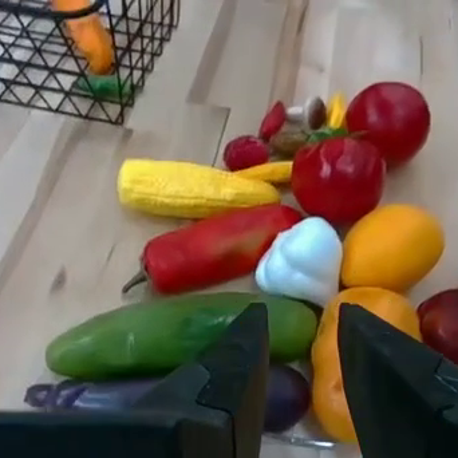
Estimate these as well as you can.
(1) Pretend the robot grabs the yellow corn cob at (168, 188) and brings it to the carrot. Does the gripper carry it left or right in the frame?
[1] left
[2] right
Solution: [1]
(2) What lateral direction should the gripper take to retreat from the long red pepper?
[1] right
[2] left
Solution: [1]
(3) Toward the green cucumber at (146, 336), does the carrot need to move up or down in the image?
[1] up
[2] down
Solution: [2]
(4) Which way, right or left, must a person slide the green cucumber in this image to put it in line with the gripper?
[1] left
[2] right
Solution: [2]
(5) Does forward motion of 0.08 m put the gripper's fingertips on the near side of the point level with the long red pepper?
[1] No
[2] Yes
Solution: [2]
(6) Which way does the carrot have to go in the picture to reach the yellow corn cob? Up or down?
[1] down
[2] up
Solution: [1]
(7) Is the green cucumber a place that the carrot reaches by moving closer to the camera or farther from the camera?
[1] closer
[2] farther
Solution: [1]
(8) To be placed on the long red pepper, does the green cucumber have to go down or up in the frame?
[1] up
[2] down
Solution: [1]
